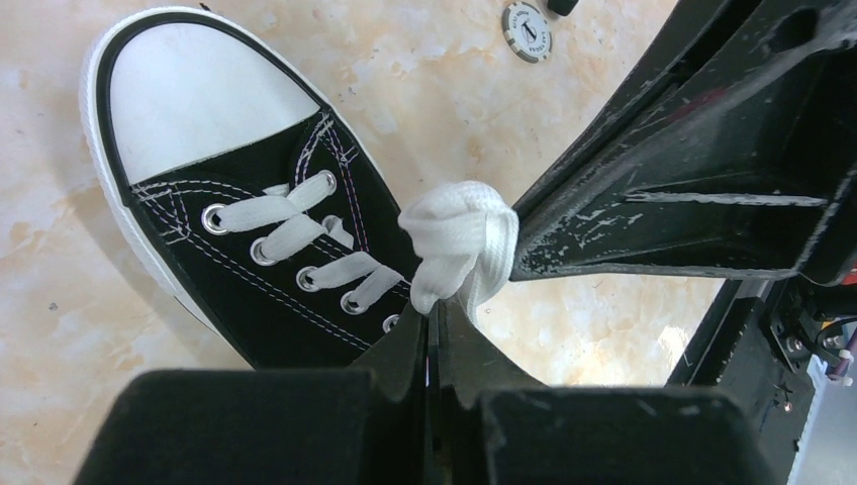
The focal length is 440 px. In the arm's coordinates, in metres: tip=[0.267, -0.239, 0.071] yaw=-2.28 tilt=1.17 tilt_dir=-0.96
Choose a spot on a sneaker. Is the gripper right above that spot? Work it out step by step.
Sneaker: at (254, 206)
Where the gripper would land: (371, 310)
Error right in the picture ≈ -0.060 m
Error up in the picture ≈ 0.027 m
Picture right, in the arm's axes = (cos(yaw), sin(yaw)) = (cos(-2.28), sin(-2.28)) = (-0.651, -0.759)
Picture up, in the arm's axes = (-sin(yaw), cos(yaw)) = (0.759, -0.651)
Move = error right · picture right + error up · picture up = -0.060 · (-0.651, -0.759) + 0.027 · (0.759, -0.651) = (0.060, 0.028) m
Goal = tip + move = (0.267, -0.239) + (0.060, 0.028) = (0.327, -0.211) m
Length of the move = √(0.060² + 0.028²) = 0.066 m
Lined up (within 0.02 m)? 0.066 ≥ 0.02, so no
